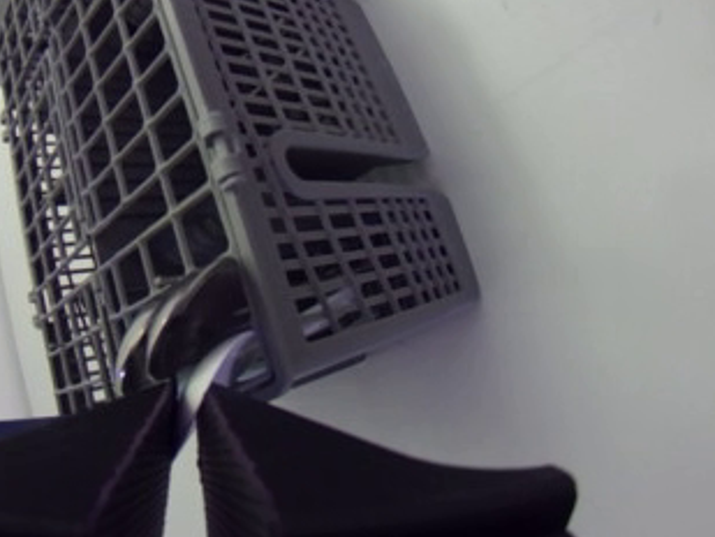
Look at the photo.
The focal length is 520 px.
(1) Between the silver spoon at pixel (190, 332) and the spot at pixel (313, 237), which is nearer the lens? If it isn't there, say none.
Solution: It's the silver spoon at pixel (190, 332).
